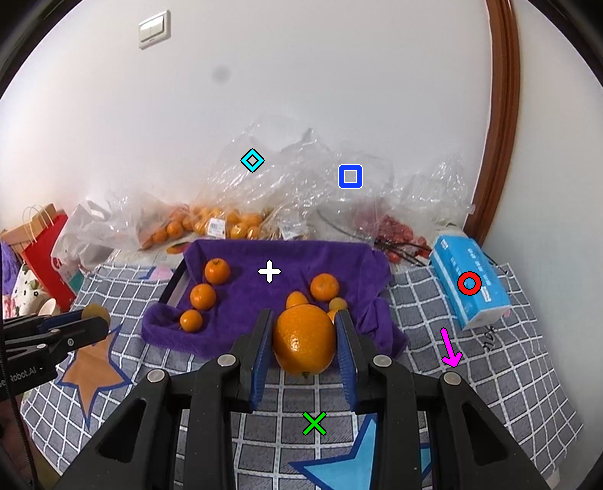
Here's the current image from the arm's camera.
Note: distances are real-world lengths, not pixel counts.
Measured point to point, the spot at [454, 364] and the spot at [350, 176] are 0.309 m apart.
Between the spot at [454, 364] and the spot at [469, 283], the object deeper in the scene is the spot at [469, 283].
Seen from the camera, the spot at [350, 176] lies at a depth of 0.348 m.
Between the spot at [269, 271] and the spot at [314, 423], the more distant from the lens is the spot at [269, 271].
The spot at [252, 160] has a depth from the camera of 0.430 m.
